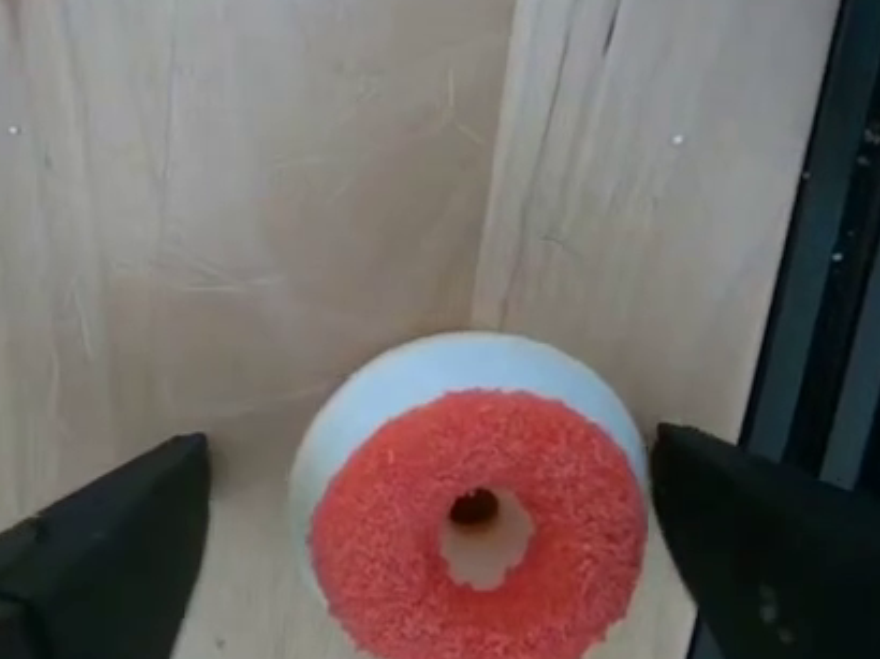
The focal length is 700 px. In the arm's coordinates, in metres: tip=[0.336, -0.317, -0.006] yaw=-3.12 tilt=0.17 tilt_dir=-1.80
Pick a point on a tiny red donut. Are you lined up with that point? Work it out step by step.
Tiny red donut: pixel (496, 638)
Where the gripper would land: (426, 445)
Error right in the picture ≈ 0.007 m
Error up in the picture ≈ -0.019 m
Picture right, in the arm's axes = (cos(yaw), sin(yaw)) = (cos(-3.12), sin(-3.12)) = (-1.000, -0.022)
Picture up, in the arm's axes = (-sin(yaw), cos(yaw)) = (0.022, -1.000)
Move = error right × picture right + error up × picture up = 0.007 × (-1.000, -0.022) + (-0.019) × (0.022, -1.000) = (-0.007, 0.019) m
Goal = tip + move = (0.336, -0.317) + (-0.007, 0.019) = (0.329, -0.298) m
Distance to move = √((-0.007)² + 0.019²) = 0.02025 m
Lined up (within 0.02 m)? 0.02025 ≥ 0.02, so no
